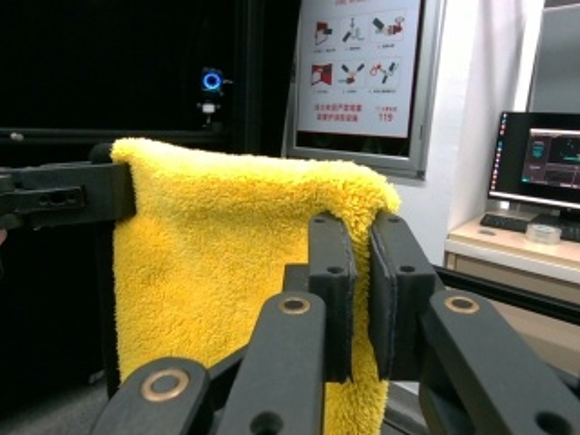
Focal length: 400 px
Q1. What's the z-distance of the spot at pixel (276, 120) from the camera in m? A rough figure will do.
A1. 1.6 meters

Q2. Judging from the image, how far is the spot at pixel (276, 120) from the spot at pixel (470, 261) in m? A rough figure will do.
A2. 0.9 meters

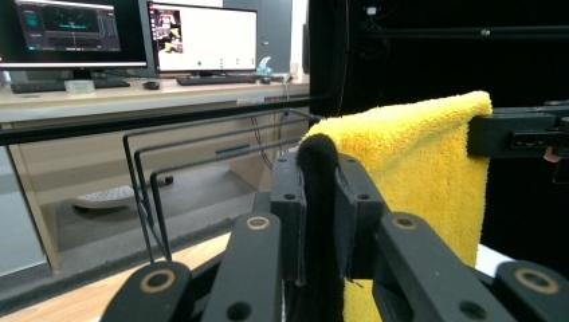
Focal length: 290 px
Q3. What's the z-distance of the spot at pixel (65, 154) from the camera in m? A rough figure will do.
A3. 1.2 meters

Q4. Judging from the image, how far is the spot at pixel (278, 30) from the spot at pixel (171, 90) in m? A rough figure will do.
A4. 4.0 meters

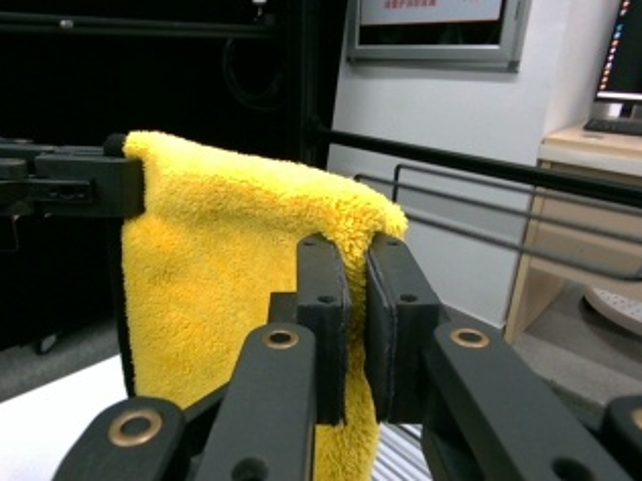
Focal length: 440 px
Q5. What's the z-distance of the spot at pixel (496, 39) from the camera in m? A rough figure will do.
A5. 1.3 meters

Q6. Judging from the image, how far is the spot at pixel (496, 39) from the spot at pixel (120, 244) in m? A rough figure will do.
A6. 1.4 meters

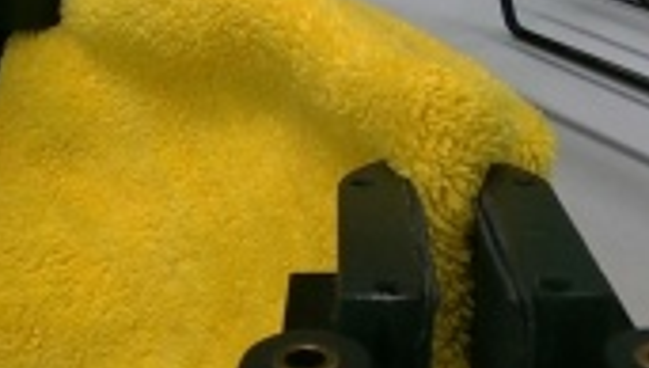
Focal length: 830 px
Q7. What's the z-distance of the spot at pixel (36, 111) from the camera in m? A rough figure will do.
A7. 0.2 meters

